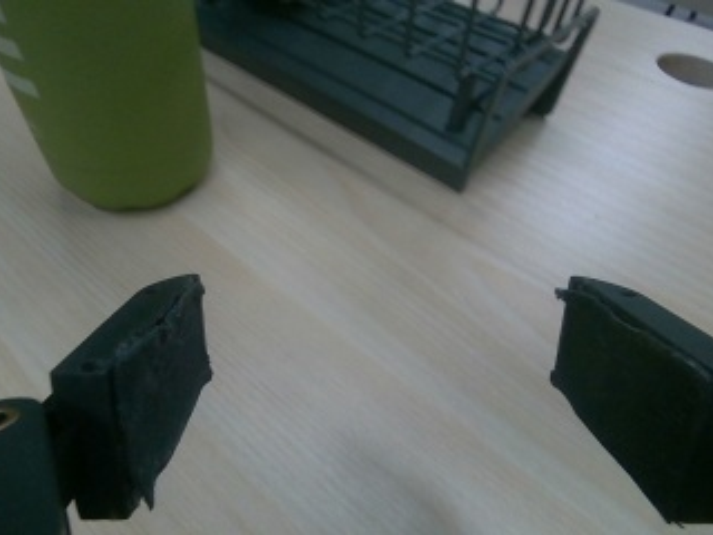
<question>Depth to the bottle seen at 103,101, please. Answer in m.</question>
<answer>~0.159 m</answer>
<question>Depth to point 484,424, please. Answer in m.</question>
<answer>~0.160 m</answer>
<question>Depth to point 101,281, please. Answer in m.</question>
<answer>~0.181 m</answer>
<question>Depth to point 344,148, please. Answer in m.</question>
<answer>~0.246 m</answer>
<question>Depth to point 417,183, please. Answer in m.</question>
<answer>~0.233 m</answer>
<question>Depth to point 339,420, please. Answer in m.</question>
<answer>~0.156 m</answer>
